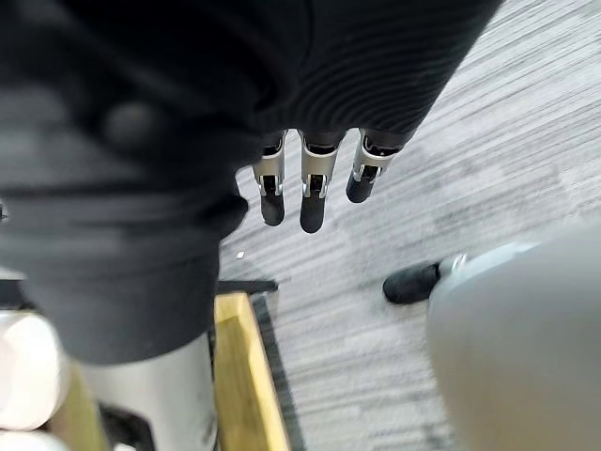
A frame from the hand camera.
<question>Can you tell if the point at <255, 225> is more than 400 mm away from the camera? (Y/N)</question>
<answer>Y</answer>
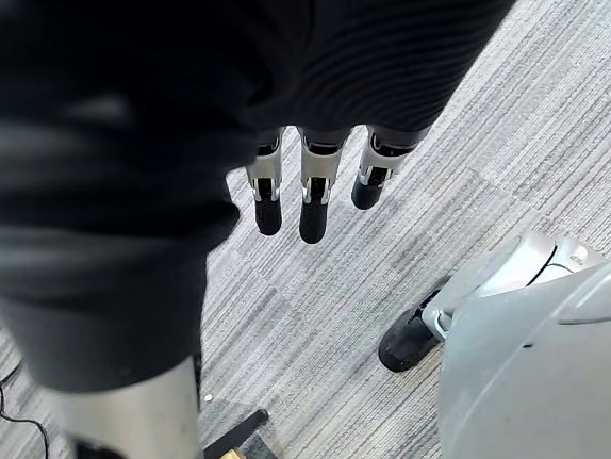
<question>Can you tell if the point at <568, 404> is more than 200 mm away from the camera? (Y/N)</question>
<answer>N</answer>
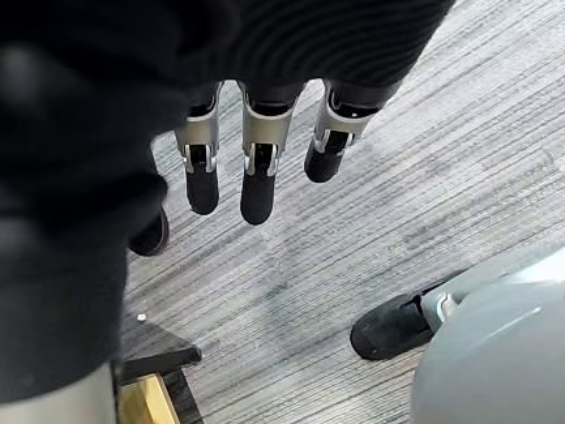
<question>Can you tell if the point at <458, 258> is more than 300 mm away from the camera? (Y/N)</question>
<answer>Y</answer>
